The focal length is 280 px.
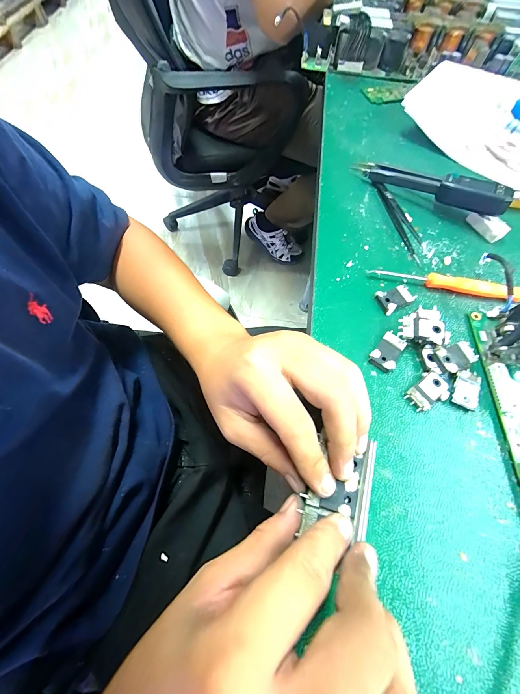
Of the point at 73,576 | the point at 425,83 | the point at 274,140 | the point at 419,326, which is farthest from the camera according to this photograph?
the point at 274,140

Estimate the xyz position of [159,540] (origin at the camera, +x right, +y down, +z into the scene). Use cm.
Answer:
(-11.1, 21.4, 31.2)

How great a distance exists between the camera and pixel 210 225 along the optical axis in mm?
1298

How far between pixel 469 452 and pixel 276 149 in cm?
91.1

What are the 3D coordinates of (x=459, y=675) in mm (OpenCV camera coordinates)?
(98, 160, 138)

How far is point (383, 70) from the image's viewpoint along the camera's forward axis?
39.3 centimetres

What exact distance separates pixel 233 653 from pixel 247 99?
3.227 ft

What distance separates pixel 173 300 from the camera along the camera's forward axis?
0.265 metres

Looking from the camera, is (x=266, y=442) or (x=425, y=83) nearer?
(x=266, y=442)

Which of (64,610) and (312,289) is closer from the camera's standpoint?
(312,289)

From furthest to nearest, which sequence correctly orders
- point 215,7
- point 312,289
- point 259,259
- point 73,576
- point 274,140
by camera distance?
point 259,259 → point 274,140 → point 215,7 → point 73,576 → point 312,289

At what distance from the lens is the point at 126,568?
291mm

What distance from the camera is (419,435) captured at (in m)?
0.186

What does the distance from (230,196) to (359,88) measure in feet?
2.518

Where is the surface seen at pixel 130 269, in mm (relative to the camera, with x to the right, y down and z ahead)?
(-142, -85, 308)

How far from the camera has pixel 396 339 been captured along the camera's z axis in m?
0.209

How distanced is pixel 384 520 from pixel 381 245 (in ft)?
0.711

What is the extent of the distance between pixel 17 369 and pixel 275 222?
102.6 cm

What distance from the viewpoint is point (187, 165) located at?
81.0 centimetres

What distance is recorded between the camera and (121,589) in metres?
0.281

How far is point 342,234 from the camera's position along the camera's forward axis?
10.14 inches

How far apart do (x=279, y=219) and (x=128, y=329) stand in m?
0.800

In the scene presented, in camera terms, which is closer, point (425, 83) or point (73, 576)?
point (73, 576)
